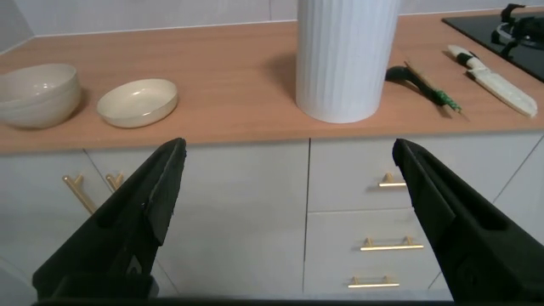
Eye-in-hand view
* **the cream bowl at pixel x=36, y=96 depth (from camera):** 41 cm
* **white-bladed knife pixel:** x=491, y=78
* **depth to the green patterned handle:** 44 cm
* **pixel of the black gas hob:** x=508, y=20
